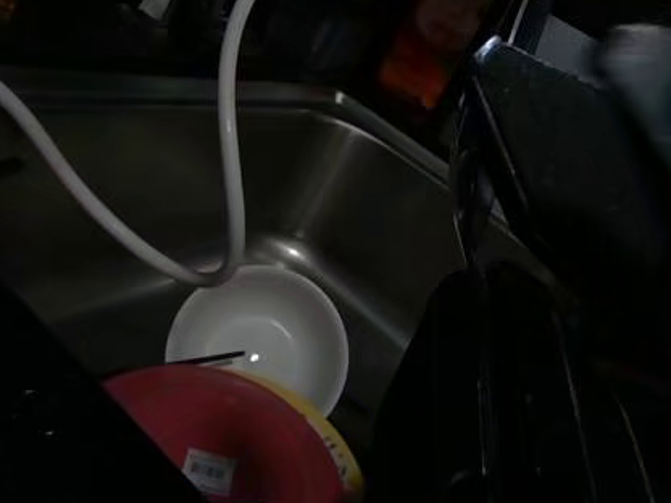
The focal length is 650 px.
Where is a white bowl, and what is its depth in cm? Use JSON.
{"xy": [270, 315], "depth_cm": 56.6}
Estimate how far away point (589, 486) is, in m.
0.062
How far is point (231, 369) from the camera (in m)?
0.521
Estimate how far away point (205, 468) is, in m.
0.424
